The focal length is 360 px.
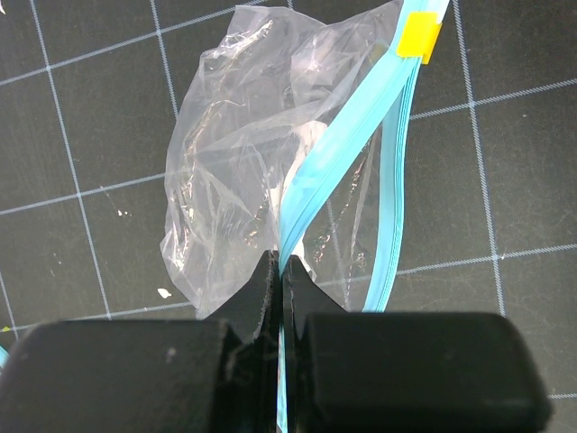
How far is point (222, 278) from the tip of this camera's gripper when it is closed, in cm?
14.2

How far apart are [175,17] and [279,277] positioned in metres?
0.246

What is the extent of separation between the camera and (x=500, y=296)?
25.1cm

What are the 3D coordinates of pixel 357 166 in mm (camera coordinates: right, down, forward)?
(50, -38, 258)

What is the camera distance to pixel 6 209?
0.316 metres

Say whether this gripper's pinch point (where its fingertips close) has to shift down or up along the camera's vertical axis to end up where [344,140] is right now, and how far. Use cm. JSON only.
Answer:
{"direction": "up", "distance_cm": 4.4}

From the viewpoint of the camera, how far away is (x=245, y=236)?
267 mm

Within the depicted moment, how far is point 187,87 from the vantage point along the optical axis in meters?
0.273

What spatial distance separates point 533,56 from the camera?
0.229 meters

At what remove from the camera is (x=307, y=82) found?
0.250m

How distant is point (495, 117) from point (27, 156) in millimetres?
375

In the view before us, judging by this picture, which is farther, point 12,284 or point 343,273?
point 12,284

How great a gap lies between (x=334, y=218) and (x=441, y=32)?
0.147m

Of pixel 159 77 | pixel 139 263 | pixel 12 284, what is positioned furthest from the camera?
pixel 12 284

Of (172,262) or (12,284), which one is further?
(12,284)

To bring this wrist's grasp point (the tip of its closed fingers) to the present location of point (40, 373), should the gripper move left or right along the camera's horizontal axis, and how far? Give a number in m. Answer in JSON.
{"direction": "left", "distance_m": 0.019}

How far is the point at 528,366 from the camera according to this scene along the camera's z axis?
3.2 centimetres

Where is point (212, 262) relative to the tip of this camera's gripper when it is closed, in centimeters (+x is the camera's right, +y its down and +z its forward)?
(-5.7, 1.6, 13.0)

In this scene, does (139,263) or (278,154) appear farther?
(139,263)

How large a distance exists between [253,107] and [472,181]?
163 mm

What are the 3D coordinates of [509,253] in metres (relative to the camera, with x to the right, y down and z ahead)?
(0.155, 0.024, 0.246)

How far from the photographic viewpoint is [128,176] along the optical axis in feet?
0.954

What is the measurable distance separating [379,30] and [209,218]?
7.18 inches

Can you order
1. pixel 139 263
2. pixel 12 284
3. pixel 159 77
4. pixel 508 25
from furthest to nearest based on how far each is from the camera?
pixel 12 284, pixel 139 263, pixel 159 77, pixel 508 25

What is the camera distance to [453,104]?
0.791 feet

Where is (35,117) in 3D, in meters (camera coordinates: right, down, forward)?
(-0.217, -0.086, 0.300)

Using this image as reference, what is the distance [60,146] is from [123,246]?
0.332 feet
